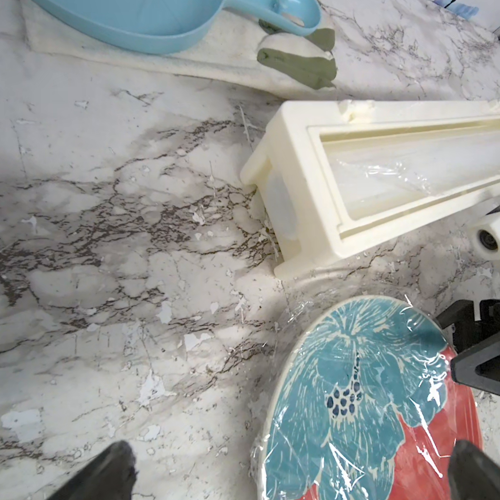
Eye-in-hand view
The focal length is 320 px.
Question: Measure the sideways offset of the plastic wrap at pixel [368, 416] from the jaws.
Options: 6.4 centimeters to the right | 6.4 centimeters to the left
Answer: 6.4 centimeters to the right

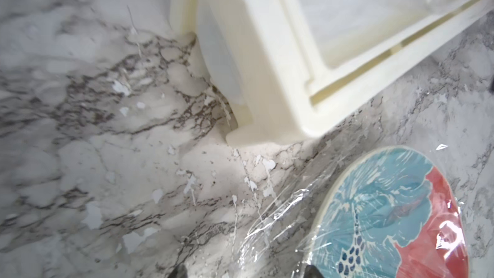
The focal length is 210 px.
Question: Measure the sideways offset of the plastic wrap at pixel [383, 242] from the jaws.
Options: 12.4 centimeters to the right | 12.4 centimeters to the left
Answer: 12.4 centimeters to the right

